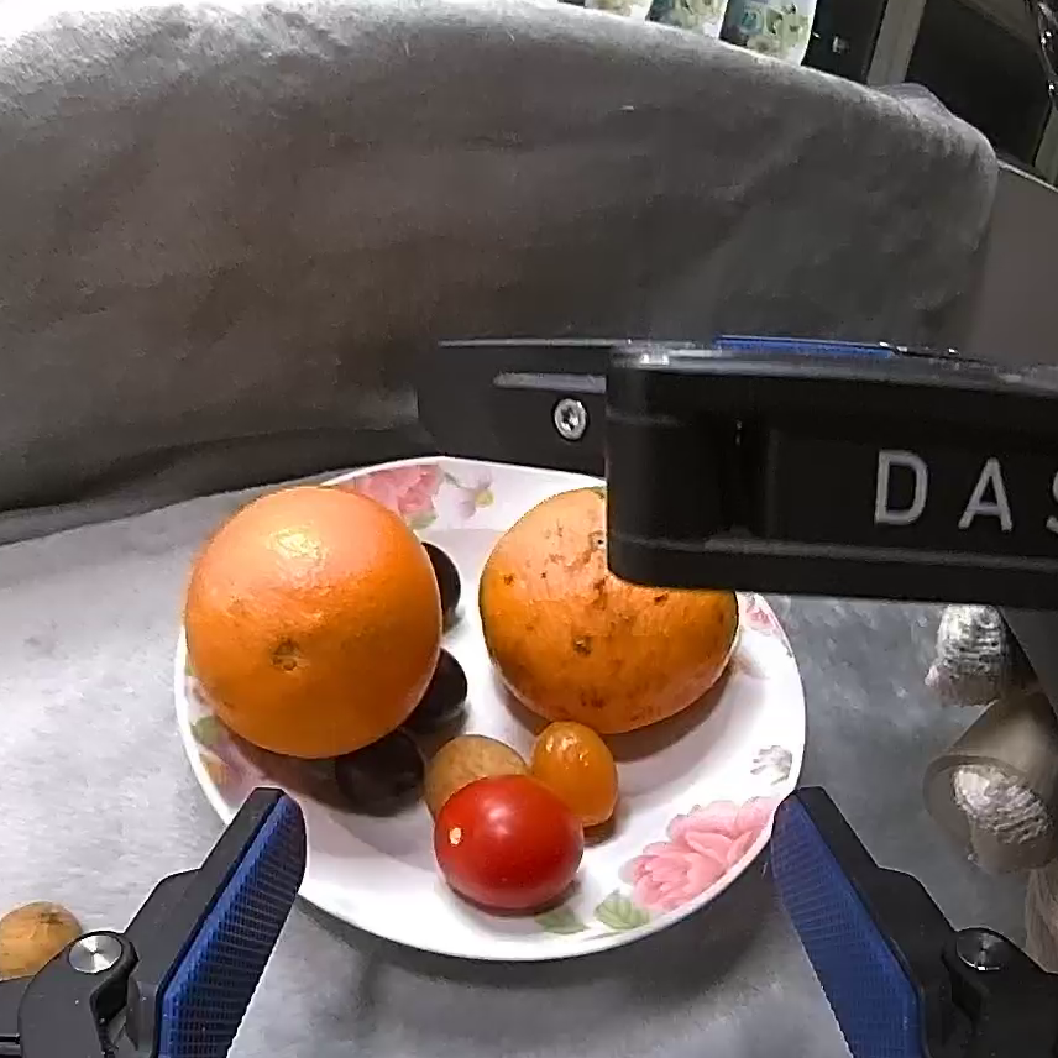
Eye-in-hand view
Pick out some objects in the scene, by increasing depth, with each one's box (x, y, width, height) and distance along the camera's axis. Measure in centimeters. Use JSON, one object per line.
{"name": "orange fruit", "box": [184, 486, 258, 272], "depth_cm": 15.0}
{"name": "red cherry tomato", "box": [434, 775, 148, 137], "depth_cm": 15.4}
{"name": "dark purple grape", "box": [334, 730, 90, 82], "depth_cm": 19.1}
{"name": "orange cherry tomato", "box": [529, 721, 90, 107], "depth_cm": 19.3}
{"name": "orange fruit", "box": [480, 487, 258, 247], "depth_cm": 19.6}
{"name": "white floral plate", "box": [176, 457, 629, 503], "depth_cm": 20.2}
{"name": "dark purple grape", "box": [404, 651, 64, 82], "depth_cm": 21.4}

